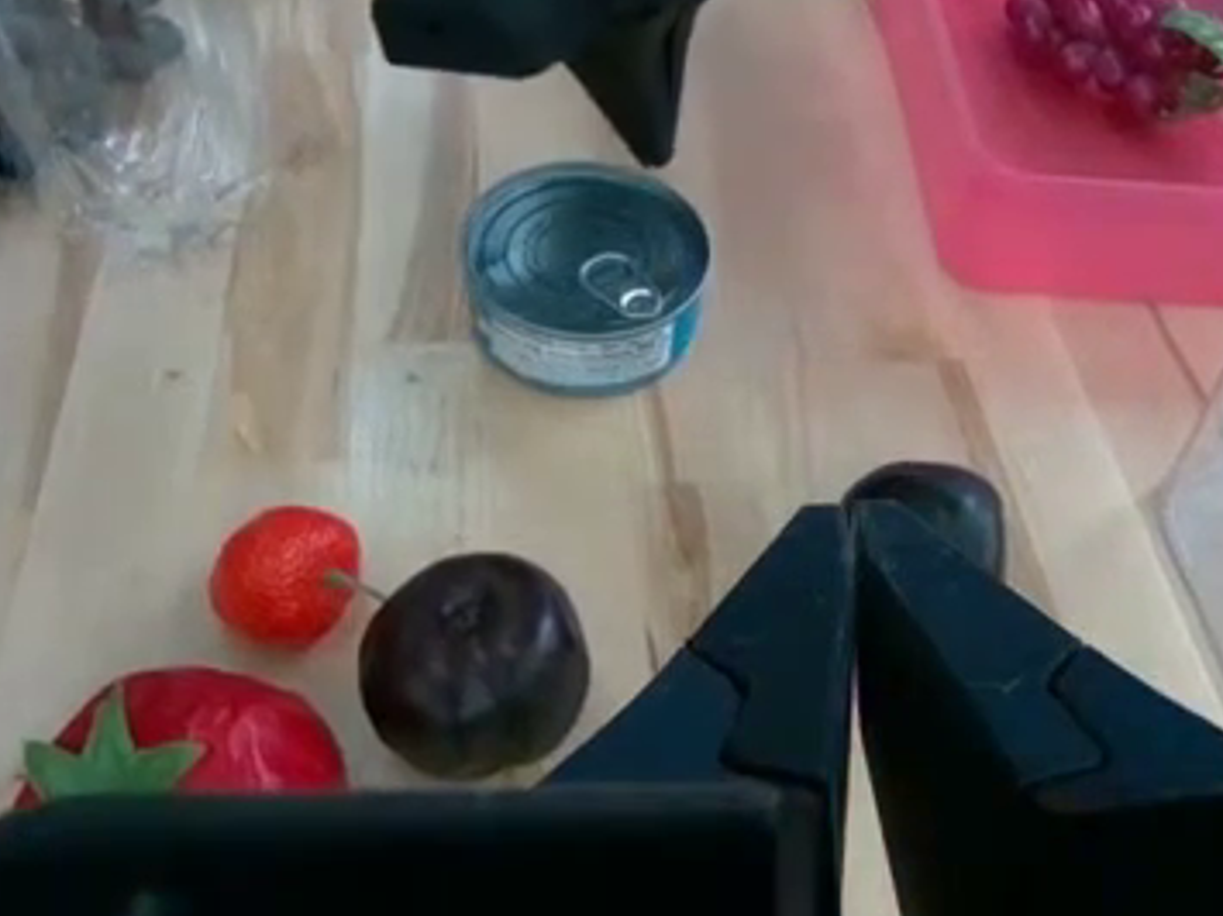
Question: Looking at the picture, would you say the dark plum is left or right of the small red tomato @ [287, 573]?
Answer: Right

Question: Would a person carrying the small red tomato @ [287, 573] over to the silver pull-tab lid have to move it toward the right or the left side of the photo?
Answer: Right

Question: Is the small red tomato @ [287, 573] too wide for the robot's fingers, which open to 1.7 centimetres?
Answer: Yes

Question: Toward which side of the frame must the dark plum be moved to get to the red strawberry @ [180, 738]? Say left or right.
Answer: Left

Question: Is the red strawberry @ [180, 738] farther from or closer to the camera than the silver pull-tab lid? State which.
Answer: Closer

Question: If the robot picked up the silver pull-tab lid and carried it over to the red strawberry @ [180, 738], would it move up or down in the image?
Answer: Down

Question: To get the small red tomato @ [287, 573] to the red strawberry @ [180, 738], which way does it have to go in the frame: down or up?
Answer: Down

